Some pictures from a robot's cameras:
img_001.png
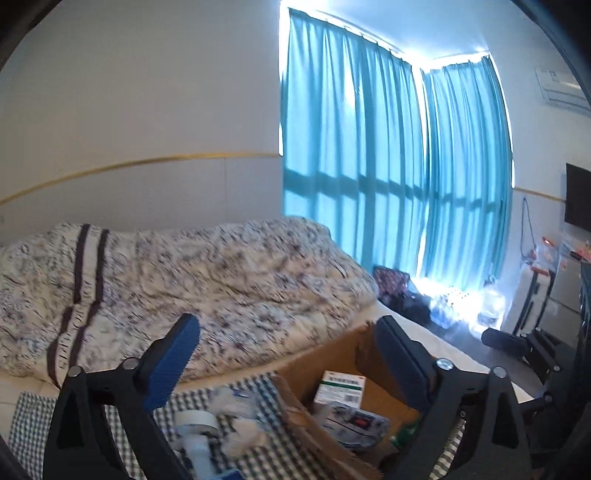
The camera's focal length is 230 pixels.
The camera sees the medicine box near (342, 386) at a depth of 330 mm.
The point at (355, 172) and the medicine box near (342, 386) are 1498 mm apart.
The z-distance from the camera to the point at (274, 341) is 519 mm.
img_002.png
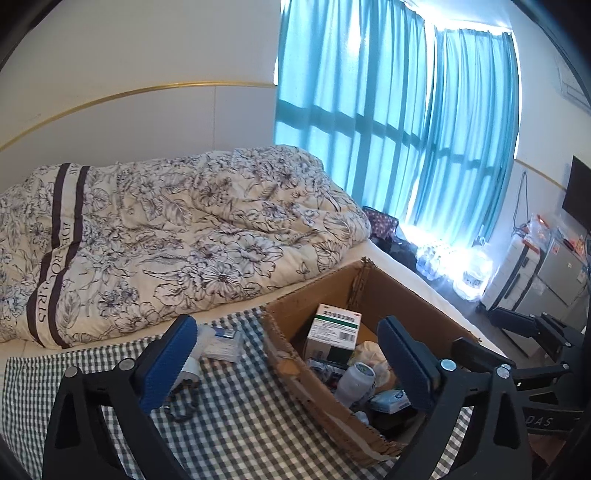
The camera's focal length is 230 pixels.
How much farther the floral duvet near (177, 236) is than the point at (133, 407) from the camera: 540 mm.
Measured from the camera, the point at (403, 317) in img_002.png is 359 mm away.
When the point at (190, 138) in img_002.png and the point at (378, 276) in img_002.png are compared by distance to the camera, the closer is the point at (378, 276) in img_002.png.
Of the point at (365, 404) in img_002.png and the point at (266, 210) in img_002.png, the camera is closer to the point at (365, 404) in img_002.png.
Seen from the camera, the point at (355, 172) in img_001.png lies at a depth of 1526 mm.
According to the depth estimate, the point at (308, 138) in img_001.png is 1325 mm from the camera.
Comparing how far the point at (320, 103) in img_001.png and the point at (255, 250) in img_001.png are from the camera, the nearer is the point at (255, 250) in img_001.png.
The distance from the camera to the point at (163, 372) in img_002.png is 71 mm.
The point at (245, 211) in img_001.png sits 1222 mm from the camera.
